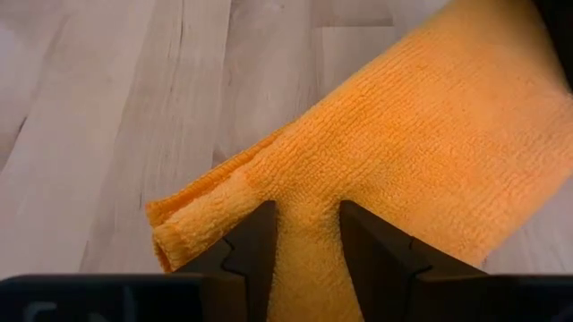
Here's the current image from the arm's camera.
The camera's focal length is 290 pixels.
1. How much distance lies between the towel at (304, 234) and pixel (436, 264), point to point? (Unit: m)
About 0.051 m
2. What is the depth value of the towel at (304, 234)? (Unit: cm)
About 10.7 cm
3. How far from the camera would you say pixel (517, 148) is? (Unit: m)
About 0.122 m
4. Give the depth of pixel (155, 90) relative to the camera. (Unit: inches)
About 5.4 in
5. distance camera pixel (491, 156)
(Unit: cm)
About 12.0 cm
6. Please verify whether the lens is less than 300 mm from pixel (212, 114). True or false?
True
